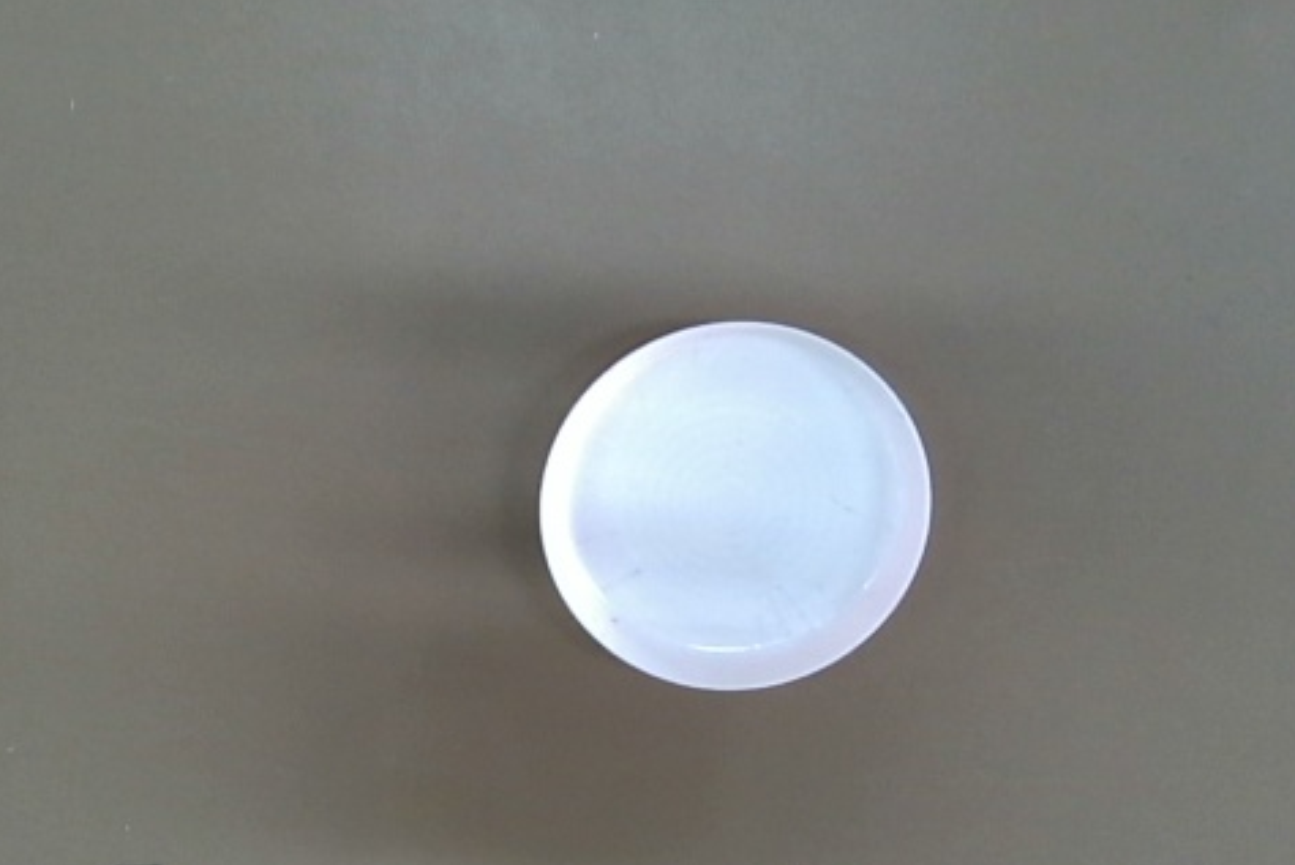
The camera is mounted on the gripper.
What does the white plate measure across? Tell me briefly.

Roughly 18.6 cm.

